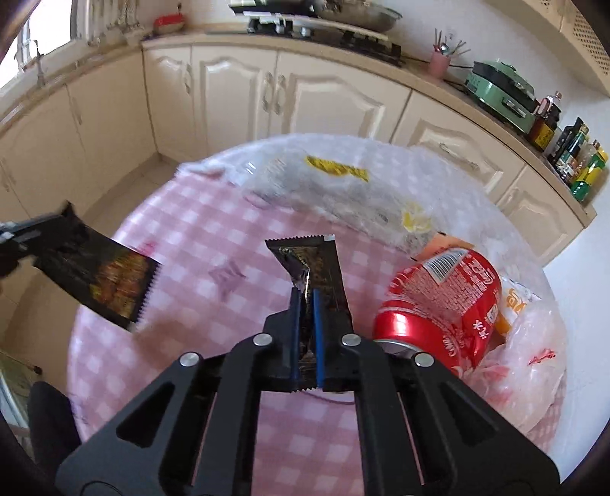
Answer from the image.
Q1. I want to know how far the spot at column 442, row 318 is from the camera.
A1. roughly 10.9 cm

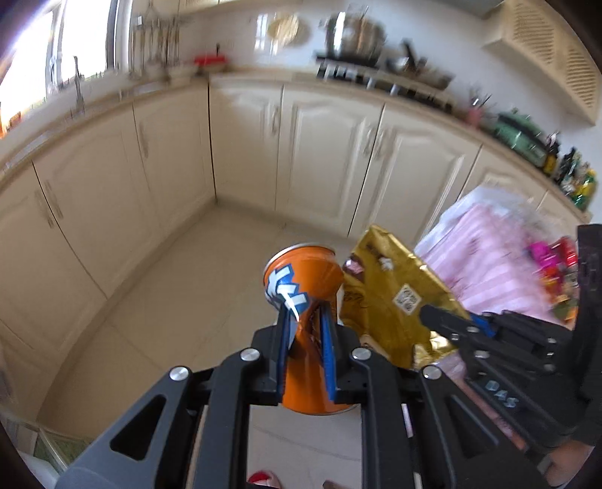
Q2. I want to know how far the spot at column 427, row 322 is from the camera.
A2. roughly 13.9 cm

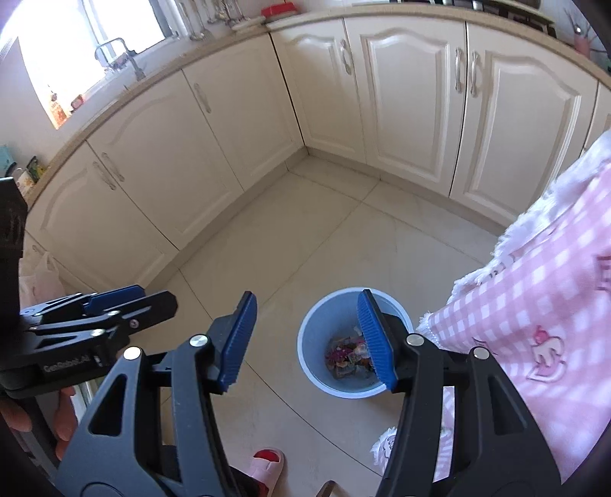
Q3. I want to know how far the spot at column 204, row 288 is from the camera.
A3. roughly 92.4 cm

